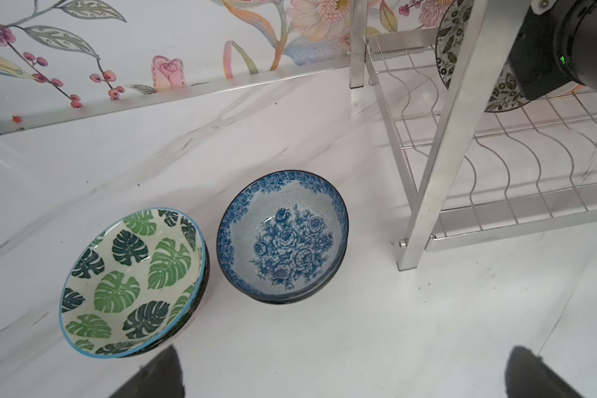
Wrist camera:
### At what distance from the camera does the blue-and-white floral bowl located at (283, 237) appear?
A) 17 centimetres
B) 65 centimetres
C) 34 centimetres
C

### lateral delta fingertips to the green-leaf bowl located at (133, 281)
A) left by 20 centimetres
B) right by 20 centimetres
A

### Relative to my gripper, is the blue-and-white floral bowl located at (283, 237) on the left or the right?
A) left
B) right
A

### Ignoring left-right and up-down, how far ahead of the fingers along the gripper's pointing direction is the green-leaf bowl located at (133, 281)?
A) 38 centimetres
B) 18 centimetres
B

